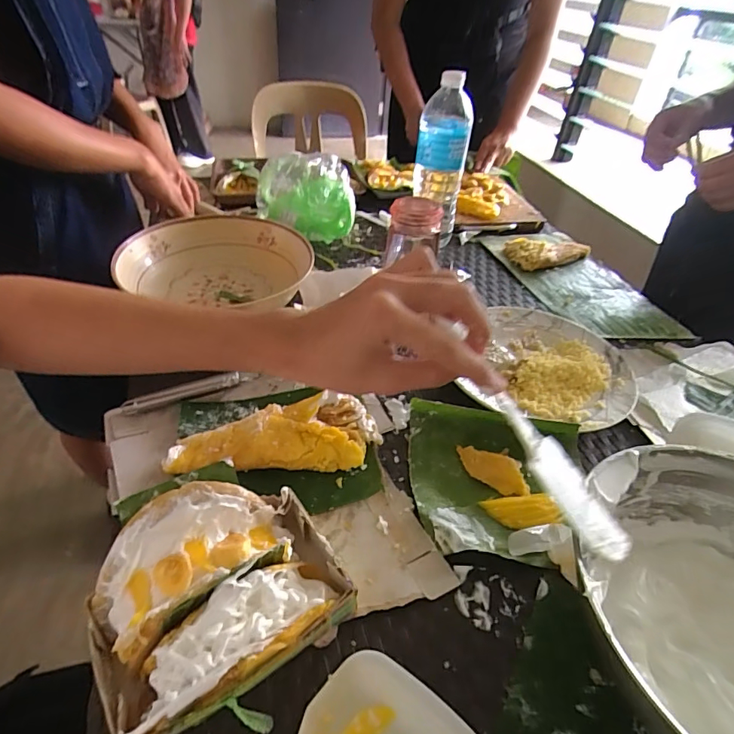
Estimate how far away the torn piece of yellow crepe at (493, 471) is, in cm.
44.2
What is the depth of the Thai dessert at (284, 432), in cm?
44.6
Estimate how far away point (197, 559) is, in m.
0.30
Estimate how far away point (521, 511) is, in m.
0.41
